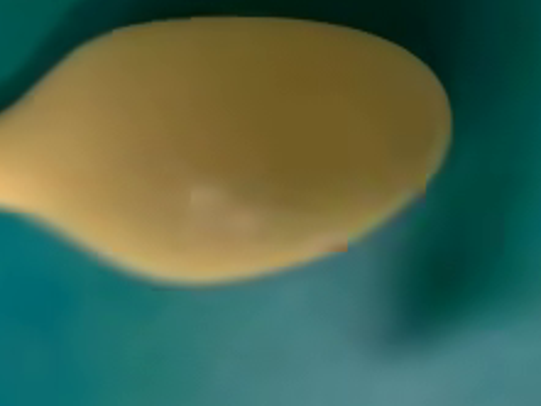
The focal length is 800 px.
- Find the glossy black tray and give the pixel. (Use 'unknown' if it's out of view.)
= unknown
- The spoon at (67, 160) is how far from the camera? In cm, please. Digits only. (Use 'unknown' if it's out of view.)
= 10.6
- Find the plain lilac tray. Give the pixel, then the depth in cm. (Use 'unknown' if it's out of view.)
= unknown
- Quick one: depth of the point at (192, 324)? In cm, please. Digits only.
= 12.2
